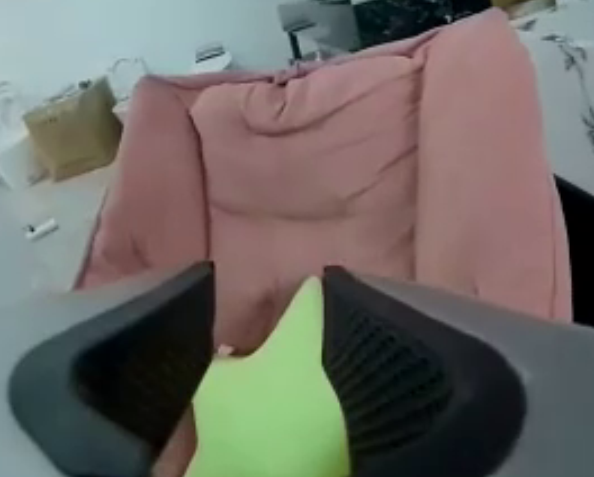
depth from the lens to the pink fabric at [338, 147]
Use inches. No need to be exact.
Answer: 18 inches.
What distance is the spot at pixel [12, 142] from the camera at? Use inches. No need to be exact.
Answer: 96 inches.
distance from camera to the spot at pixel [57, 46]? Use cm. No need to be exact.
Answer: 240 centimetres.
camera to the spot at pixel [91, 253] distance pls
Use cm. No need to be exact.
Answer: 51 centimetres.
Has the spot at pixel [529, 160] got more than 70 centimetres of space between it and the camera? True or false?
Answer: False.
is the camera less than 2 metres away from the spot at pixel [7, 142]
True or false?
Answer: False.
